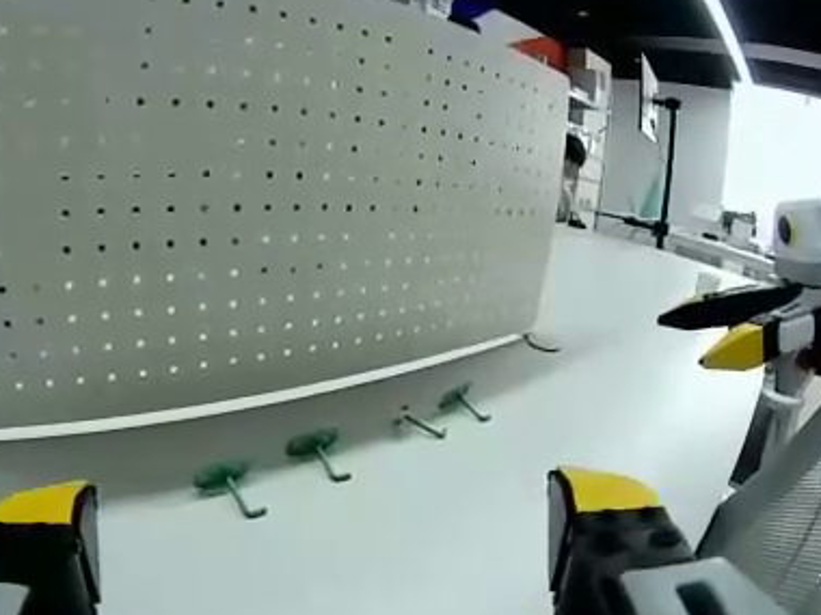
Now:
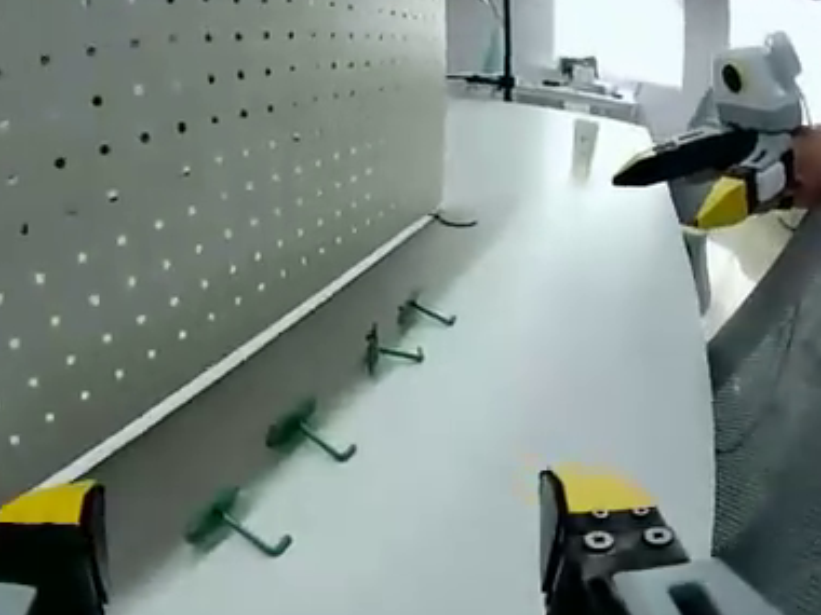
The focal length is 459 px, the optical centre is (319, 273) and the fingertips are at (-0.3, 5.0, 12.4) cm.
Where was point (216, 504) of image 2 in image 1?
[225, 469]
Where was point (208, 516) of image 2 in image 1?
[216, 476]
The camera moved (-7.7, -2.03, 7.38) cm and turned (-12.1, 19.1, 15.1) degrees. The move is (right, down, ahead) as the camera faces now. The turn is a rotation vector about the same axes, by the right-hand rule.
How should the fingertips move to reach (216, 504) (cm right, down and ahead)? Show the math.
Same point in image 1: (225, 469)
Lens distortion: too large to triangulate
Depth: about 21.2 cm
Right of the camera: about -5.4 cm
Down from the camera: about 12.0 cm
From the fingertips = (right, down, depth) - fingertips = (-5.4, 12.0, 21.2) - (-0.3, 5.0, 12.4) = (-5.1, 7.0, 8.8) cm
Between the fingers? no
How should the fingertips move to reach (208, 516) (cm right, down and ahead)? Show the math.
Same point in image 1: (216, 476)
Lens distortion: too large to triangulate
Depth: about 20.8 cm
Right of the camera: about -5.7 cm
Down from the camera: about 12.6 cm
From the fingertips = (right, down, depth) - fingertips = (-5.7, 12.6, 20.8) - (-0.3, 5.0, 12.4) = (-5.4, 7.6, 8.4) cm
Between the fingers? no
